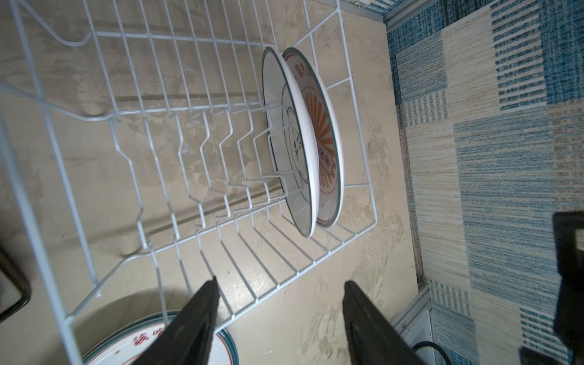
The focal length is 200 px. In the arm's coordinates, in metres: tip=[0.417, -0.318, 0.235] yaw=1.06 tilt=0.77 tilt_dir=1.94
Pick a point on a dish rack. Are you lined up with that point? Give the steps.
Dish rack: at (238, 213)
Going straight down, the gripper lands at: (194, 231)
Gap right in the picture ≈ 0.061 m
Gap up in the picture ≈ 0.022 m
Picture right, in the arm's axes = (cos(yaw), sin(yaw)) = (cos(1.06), sin(1.06)) = (0.489, 0.872)
Picture up, in the arm's axes = (-sin(yaw), cos(yaw)) = (-0.872, 0.489)
Move = gap right × picture right + gap up × picture up = 0.061 × (0.489, 0.872) + 0.022 × (-0.872, 0.489) = (0.011, 0.064) m
New position = tip + move = (0.417, -0.318) + (0.011, 0.064) = (0.428, -0.254) m
Distance to move = √(0.011² + 0.064²) = 0.065 m
Lined up (within 0.02 m)? 0.065 ≥ 0.02, so no
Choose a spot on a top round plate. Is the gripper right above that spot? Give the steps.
Top round plate: at (329, 157)
Going straight down, the gripper lands at: (194, 231)
Gap right in the picture ≈ 0.078 m
Gap up in the picture ≈ 0.075 m
Picture right, in the arm's axes = (cos(yaw), sin(yaw)) = (cos(1.06), sin(1.06)) = (0.489, 0.872)
Picture up, in the arm's axes = (-sin(yaw), cos(yaw)) = (-0.872, 0.489)
Move = gap right × picture right + gap up × picture up = 0.078 × (0.489, 0.872) + 0.075 × (-0.872, 0.489) = (-0.027, 0.105) m
New position = tip + move = (0.417, -0.318) + (-0.027, 0.105) = (0.390, -0.213) m
Distance to move = √((-0.027)² + 0.105²) = 0.108 m
Lined up (within 0.02 m)? 0.108 ≥ 0.02, so no
